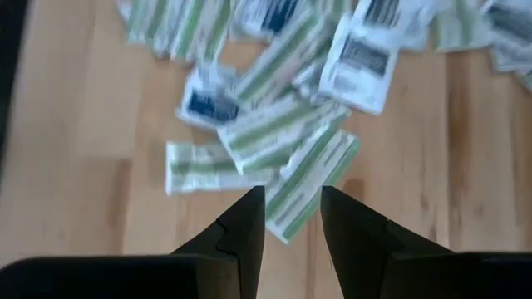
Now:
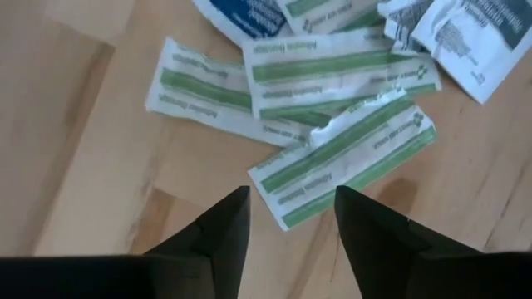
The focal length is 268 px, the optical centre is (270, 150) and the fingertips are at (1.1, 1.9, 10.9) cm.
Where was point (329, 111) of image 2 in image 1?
[287, 153]
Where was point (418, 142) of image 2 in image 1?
[351, 151]
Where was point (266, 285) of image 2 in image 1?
[287, 289]
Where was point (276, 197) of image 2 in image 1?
[273, 221]
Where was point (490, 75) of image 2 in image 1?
[377, 96]
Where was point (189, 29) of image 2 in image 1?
[178, 130]
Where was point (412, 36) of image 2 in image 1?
[319, 91]
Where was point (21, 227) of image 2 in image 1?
out of view
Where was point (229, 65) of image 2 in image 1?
[212, 145]
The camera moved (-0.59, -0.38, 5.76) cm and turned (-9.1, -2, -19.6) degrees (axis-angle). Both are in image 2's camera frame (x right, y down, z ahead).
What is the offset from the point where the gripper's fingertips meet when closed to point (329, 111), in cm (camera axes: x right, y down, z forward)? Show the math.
Same point in image 1: (287, 153)
Lens distortion: small
Corrected for the turn = (287, 153) rotated by (9.1, 2, 19.6) degrees = (302, 118)
Parallax in x = 302 - 329 = -27 px
Pixels from centre = 302 - 270 = 32 px
Depth = (focal length * move right - pixels from centre * move ahead) / parallax = (268 * (-0.59) - 32 * 5.76) / (-27) = (-158.12 - 184.32) / (-27) = -342.44 / (-27) = 12.7 cm
Right of the camera = (x - centre x) * depth / focal length = (329 - 270) * 12.7 / 268 = 2.8 cm
Down from the camera = (y - centre y) * depth / focal length = (111 - 150) * 12.7 / 268 = -1.8 cm
Offset = (right, down, depth) - fingertips = (2.8, -1.8, 12.7) - (1.1, 1.9, 10.9) = (1.7, -3.7, 1.8) cm
If I closed now, would that point be between the fingertips? no
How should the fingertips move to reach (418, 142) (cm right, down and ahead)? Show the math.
Same point in image 1: (351, 151)
Lens distortion: small
Corrected for the turn = (351, 151) rotated by (9.1, 2, 19.6) degrees = (364, 138)
Parallax in x = 364 - 418 = -54 px
Pixels from centre = 364 - 270 = 94 px
Depth = (focal length * move right - pixels from centre * move ahead) / parallax = (268 * (-0.59) - 94 * 5.76) / (-54) = (-158.12 - 541.44) / (-54) = -699.56 / (-54) = 13.0 cm
Right of the camera = (x - centre x) * depth / focal length = (418 - 270) * 13.0 / 268 = 7.2 cm
Down from the camera = (y - centre y) * depth / focal length = (142 - 150) * 13.0 / 268 = -0.4 cm
Offset = (right, down, depth) - fingertips = (7.2, -0.4, 13.0) - (1.1, 1.9, 10.9) = (6.1, -2.3, 2.1) cm
If I closed now, would that point be between the fingertips? no
